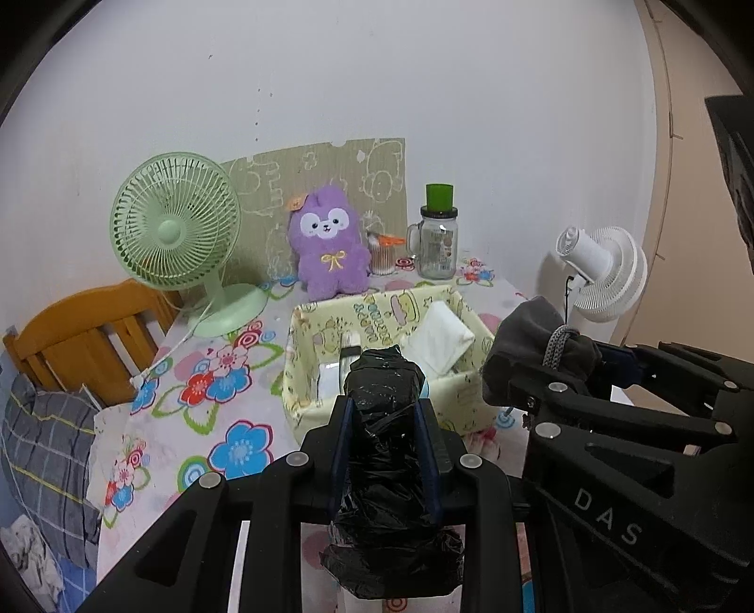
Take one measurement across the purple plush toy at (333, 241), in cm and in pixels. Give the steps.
Physical span ≈ 12.0 cm
Endpoints: (295, 251), (359, 235)
Span in pixels = √((359 − 295)² + (251 − 235)²) = 66 px
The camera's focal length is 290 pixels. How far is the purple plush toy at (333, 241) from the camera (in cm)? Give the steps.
Depth = focal length × physical span / span in pixels = 290 × 12.0 / 66 = 52.7 cm
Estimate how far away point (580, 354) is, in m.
0.102
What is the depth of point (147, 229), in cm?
28.4
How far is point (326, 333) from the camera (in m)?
0.341
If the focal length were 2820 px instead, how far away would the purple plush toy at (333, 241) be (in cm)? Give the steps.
Depth = focal length × physical span / span in pixels = 2820 × 12.0 / 66 = 512.7 cm
